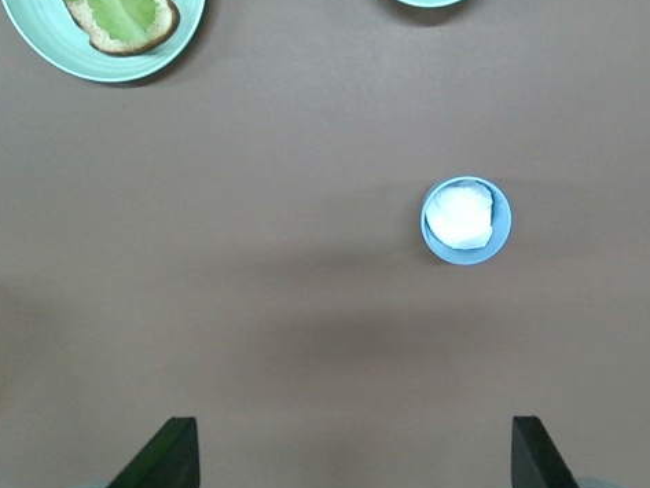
(1) Gripper needs to face the plain blue cup at (461, 256). What's the shift across and up/down?
a) left: 8cm / up: 0cm
b) right: 8cm / up: 0cm
Solution: b) right: 8cm / up: 0cm
(2) how far do I still have to push forward to be even with the plain blue cup at (461, 256)
a) 60cm
b) 36cm
Solution: b) 36cm
